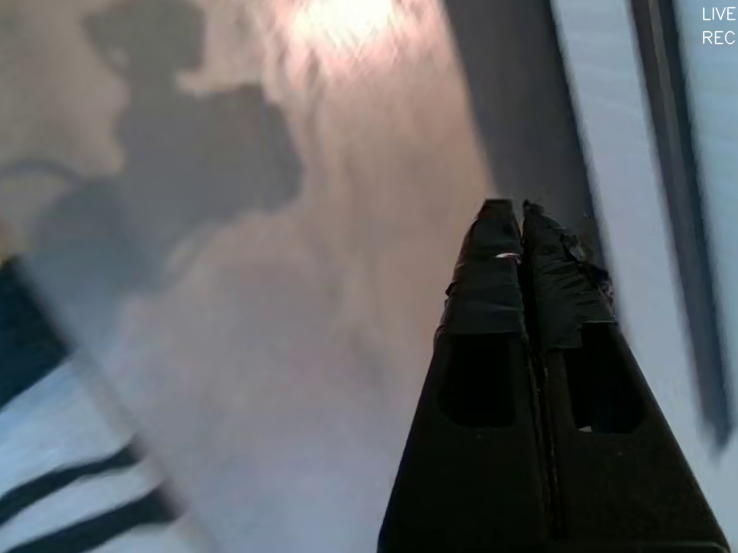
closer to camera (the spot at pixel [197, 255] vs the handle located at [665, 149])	The handle located at [665, 149]
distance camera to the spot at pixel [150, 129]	21.1 inches
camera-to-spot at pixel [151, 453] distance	24.8 inches
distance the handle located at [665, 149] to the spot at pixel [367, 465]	18.4 inches
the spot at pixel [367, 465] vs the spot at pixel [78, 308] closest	The spot at pixel [78, 308]
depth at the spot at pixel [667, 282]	13.8 inches
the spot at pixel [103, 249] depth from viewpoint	22.2 inches
